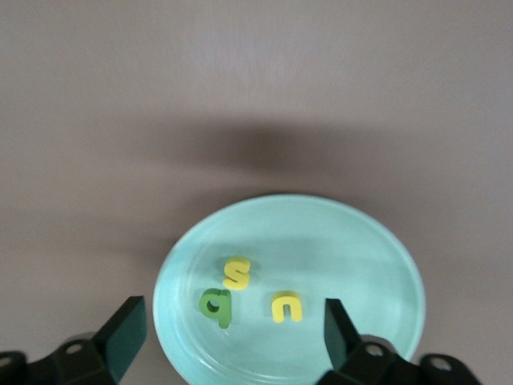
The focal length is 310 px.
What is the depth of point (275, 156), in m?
0.212
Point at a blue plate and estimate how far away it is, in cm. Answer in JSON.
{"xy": [316, 248], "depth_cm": 22.5}
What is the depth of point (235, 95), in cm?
20.1
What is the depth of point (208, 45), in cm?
19.3
